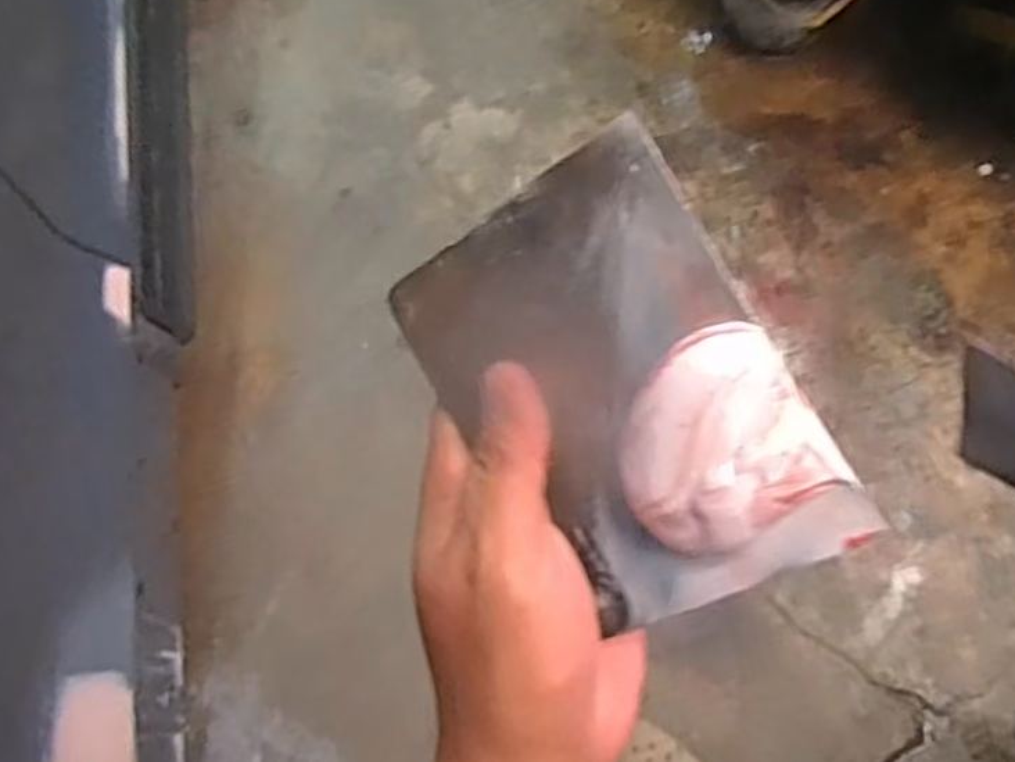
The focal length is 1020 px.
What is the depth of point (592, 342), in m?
0.294
